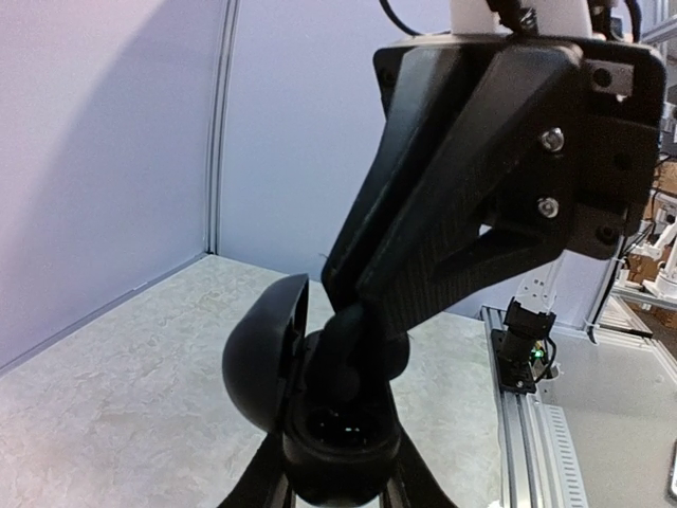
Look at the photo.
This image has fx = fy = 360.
Which of the spot at pixel x=88, y=148 or the spot at pixel x=549, y=248 is the shorter distance from the camera? spot at pixel x=549, y=248
Camera-to-spot at pixel x=479, y=287 range in inches? Number only. 3.3
For this image, determine the depth of the spot at pixel x=229, y=22. Use inches. Number only. 30.4
Kindly provide the distance between the spot at pixel x=229, y=22 and the spot at pixel x=549, y=248. Use inches. Number only. 37.5
Report the depth value at the spot at pixel x=294, y=232. Use inches. Number only. 35.5
